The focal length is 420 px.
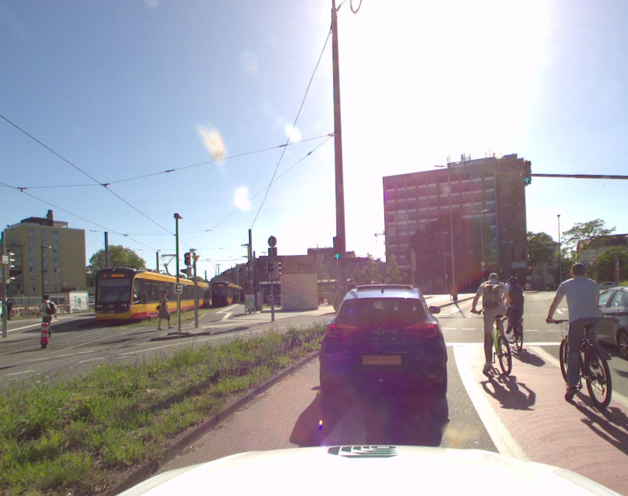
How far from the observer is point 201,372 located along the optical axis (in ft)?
23.3

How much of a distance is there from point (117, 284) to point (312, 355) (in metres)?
20.5

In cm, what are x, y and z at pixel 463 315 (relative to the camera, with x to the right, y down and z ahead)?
(764, 336, 2041)

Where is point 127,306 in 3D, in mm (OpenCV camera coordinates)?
(-10671, 3428, 25218)

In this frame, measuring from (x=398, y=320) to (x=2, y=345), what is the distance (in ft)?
54.4

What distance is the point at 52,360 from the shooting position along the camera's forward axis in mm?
11289

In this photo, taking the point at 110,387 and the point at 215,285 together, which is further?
the point at 215,285

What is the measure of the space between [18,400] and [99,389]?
924 mm

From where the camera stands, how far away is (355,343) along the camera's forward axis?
5400mm

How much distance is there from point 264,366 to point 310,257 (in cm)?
6395

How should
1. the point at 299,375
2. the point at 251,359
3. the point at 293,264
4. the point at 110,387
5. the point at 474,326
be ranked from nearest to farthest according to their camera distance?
the point at 110,387 → the point at 299,375 → the point at 251,359 → the point at 474,326 → the point at 293,264

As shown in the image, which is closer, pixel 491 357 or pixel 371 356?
pixel 371 356

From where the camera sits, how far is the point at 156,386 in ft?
20.2

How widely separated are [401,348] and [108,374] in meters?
4.35

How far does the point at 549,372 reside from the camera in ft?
22.2

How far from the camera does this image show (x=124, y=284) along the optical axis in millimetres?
26060

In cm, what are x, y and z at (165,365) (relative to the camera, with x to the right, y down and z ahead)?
(-263, 210, 767)

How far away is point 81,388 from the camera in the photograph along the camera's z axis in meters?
6.29

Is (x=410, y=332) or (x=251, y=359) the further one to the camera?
(x=251, y=359)

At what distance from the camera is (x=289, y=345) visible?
9389 millimetres

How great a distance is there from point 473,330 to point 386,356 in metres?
9.35

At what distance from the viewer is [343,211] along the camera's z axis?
14.7 metres

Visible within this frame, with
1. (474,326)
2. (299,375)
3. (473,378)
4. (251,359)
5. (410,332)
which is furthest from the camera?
(474,326)
